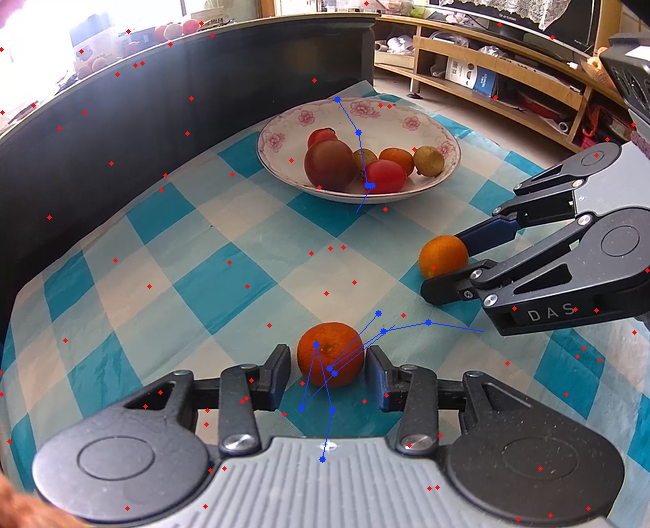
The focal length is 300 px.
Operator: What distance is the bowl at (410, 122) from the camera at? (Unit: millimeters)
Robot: 281 mm.
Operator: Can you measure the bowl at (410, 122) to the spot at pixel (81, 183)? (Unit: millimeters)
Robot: 338 mm.
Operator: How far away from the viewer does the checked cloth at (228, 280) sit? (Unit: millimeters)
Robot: 200 mm.
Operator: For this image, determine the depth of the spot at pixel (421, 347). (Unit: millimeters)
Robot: 170 mm.
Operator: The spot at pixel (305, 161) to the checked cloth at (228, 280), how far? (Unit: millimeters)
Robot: 106 mm.
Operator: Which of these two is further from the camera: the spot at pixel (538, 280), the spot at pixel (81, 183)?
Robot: The spot at pixel (81, 183).
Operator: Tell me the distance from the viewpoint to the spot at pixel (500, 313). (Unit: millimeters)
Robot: 113 mm.
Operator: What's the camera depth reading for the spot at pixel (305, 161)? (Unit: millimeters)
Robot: 218 mm.
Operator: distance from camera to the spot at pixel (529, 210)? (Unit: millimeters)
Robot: 149 mm.
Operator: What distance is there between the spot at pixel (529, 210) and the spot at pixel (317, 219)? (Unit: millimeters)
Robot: 154 mm.
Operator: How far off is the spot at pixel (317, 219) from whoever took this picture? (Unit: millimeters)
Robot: 233 mm.
